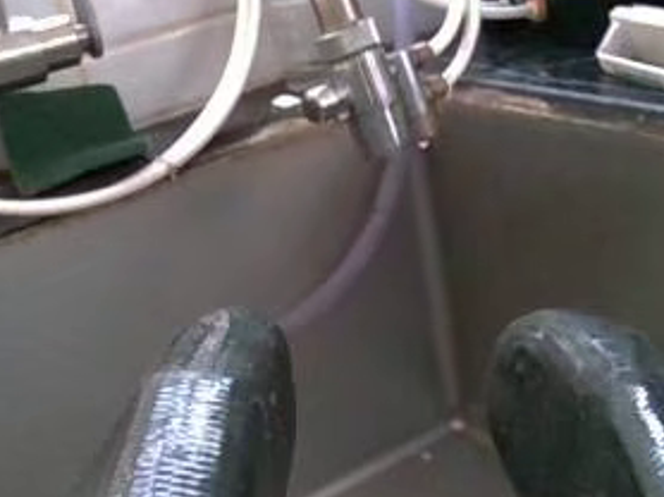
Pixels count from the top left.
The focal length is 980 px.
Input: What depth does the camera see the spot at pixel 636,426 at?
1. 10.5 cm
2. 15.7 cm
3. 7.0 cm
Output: 3.
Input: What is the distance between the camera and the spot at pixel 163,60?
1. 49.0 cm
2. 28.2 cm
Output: 1.
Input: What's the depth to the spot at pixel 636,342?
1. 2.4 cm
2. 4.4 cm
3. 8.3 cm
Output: 3.
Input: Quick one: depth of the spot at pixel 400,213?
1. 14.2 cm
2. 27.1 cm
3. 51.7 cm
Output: 3.
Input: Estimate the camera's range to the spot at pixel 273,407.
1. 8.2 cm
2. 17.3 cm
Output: 1.
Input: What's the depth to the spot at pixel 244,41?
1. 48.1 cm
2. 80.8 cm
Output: 1.
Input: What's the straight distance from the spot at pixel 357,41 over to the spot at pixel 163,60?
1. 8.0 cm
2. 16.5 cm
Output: 2.
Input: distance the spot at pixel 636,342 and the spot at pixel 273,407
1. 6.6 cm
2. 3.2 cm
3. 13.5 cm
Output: 2.
